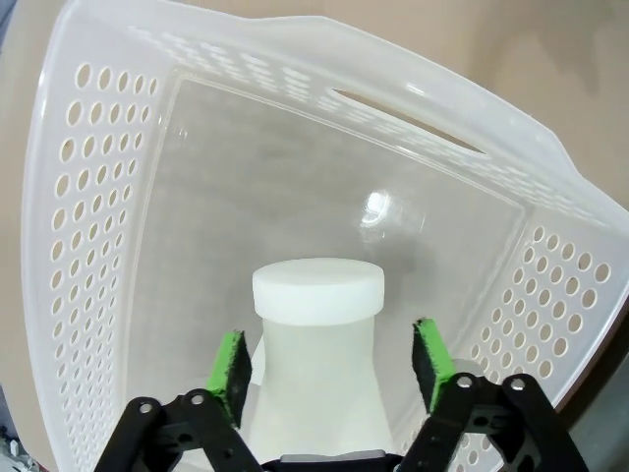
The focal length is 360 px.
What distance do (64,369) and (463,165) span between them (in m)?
0.196

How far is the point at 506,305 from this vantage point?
16.4 cm

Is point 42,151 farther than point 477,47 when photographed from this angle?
No

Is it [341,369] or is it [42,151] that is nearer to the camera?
[42,151]

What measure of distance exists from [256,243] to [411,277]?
3.07 inches

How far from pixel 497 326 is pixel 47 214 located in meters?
0.203

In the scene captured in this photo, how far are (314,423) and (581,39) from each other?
0.229 meters

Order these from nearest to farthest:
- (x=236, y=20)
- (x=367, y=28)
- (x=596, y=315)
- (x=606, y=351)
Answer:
(x=236, y=20)
(x=596, y=315)
(x=367, y=28)
(x=606, y=351)

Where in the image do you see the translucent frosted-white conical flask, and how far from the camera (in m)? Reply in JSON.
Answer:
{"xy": [316, 339], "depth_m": 0.121}

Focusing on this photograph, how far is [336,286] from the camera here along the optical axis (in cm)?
11.9

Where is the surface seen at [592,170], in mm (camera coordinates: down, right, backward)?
(-39, 157, -155)

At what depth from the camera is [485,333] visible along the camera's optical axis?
0.173 m

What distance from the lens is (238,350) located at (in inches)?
4.95

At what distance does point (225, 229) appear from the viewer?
0.534ft

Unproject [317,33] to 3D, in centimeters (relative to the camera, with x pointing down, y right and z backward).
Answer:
(-4.4, 0.1, -6.7)

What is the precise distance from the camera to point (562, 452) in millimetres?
62

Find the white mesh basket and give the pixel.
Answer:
(119,177)

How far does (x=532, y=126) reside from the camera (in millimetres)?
75

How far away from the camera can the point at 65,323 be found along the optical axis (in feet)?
0.384
